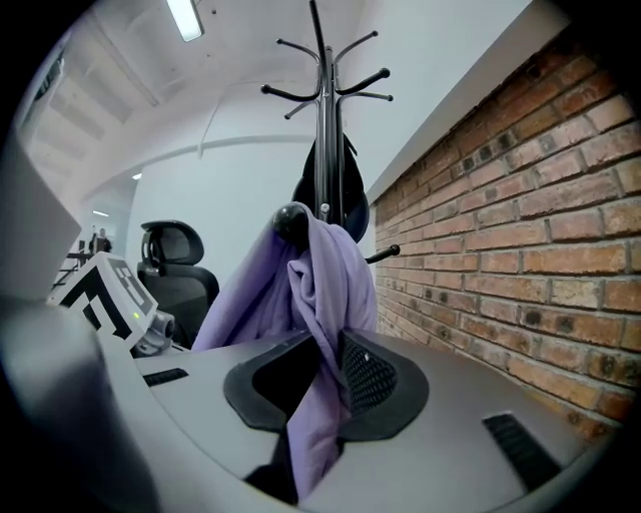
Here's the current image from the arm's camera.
**Question:** Camera-to-pixel [324, 316] range?
**Answer:** 9.7 cm

**Question:** Camera-to-garment at [322, 292] range?
**Answer:** 10.0 cm

**Question:** Camera-to-pixel [421, 250] range?
**Answer:** 55.2 cm

**Question:** Camera-to-pixel [253, 178] range?
**Answer:** 111.6 cm

**Question:** Camera-to-pixel [379, 226] range?
**Answer:** 95.4 cm

